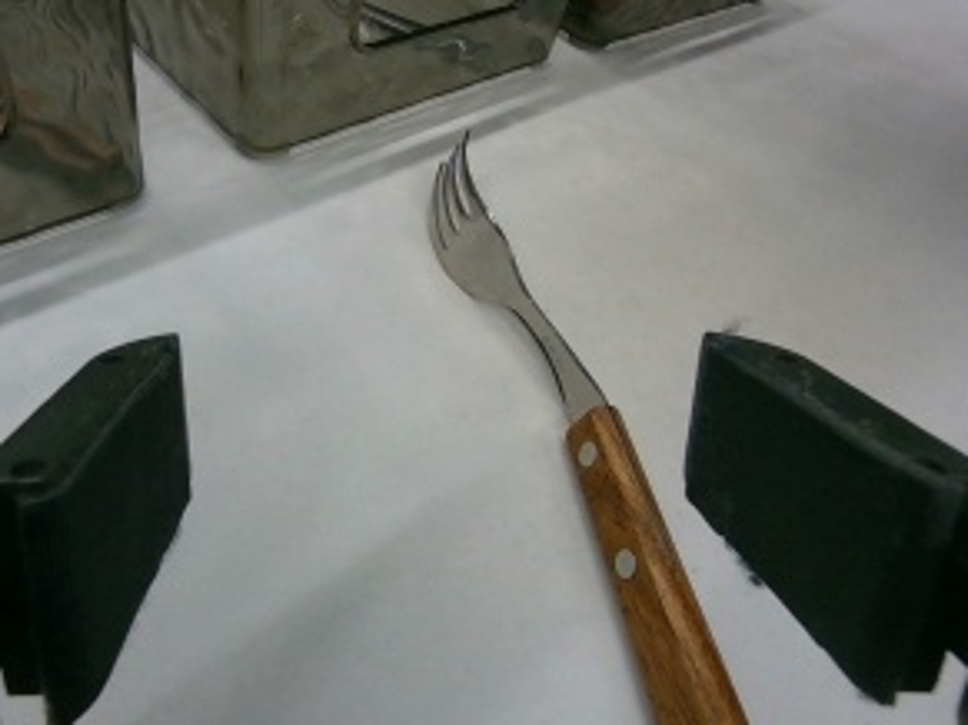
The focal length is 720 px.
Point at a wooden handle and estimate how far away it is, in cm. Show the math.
Location: (670, 633)
Opposite edges: (613, 585), (675, 561)
Size in pixels = √((675 − 613)² + (585 − 561)²) = 66 px
Real size ≈ 1.4 cm
Distance = focal length × real size ÷ size in pixels = 720 × 1.4 ÷ 66 = 15.3 cm
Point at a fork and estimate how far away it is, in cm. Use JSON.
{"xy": [653, 567], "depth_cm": 14.7}
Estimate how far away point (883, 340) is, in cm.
22.3
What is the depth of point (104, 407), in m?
0.076
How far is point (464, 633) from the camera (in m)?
0.146
